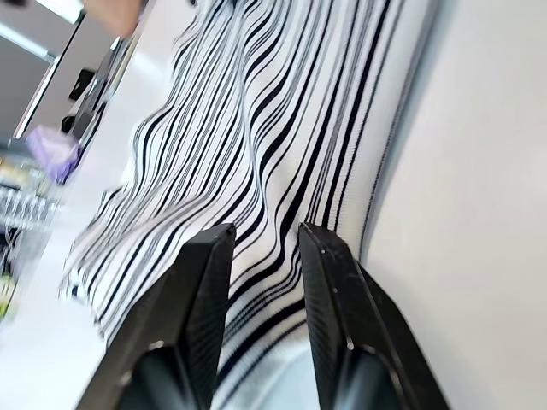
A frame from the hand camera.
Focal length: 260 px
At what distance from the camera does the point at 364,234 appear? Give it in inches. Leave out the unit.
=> 3.4
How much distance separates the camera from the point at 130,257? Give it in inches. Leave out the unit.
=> 6.3
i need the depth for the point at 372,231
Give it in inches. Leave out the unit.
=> 3.6
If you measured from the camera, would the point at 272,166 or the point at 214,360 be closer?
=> point at 214,360
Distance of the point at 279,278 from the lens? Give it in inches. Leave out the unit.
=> 3.7
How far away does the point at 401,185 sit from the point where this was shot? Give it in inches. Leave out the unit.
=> 3.5
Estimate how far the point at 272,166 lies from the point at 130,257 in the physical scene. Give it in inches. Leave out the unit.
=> 4.3
